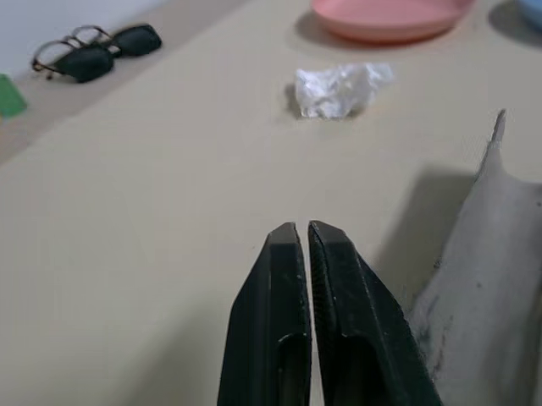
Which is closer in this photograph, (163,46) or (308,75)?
(308,75)

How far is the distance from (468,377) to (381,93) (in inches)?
9.37

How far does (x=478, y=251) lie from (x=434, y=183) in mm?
54

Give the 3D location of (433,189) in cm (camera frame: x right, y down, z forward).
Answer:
(10.2, -0.9, 20.9)

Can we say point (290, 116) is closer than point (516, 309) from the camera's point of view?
No

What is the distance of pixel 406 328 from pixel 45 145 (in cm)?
37.1

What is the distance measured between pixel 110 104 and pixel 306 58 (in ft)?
0.73

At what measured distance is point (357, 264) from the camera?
7.3 cm

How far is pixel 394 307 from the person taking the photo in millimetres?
66

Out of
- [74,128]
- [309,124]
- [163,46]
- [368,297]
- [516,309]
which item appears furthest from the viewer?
[163,46]

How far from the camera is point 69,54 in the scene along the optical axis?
0.43 m

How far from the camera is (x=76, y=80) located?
1.416 feet

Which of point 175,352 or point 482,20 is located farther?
point 482,20

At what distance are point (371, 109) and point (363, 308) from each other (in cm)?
25.2

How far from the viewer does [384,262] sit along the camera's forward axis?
17.6 centimetres

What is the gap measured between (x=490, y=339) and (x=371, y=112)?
0.632ft

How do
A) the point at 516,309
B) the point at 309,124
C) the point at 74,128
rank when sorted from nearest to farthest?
the point at 516,309 → the point at 309,124 → the point at 74,128

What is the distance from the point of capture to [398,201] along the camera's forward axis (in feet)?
0.67

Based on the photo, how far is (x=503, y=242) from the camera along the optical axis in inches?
6.97

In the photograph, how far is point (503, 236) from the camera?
17.9 cm

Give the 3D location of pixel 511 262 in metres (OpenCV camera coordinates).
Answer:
(0.122, 0.030, 0.168)

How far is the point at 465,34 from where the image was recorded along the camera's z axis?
36.5 cm

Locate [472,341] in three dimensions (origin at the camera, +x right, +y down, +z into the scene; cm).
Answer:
(8.8, 6.0, 14.5)
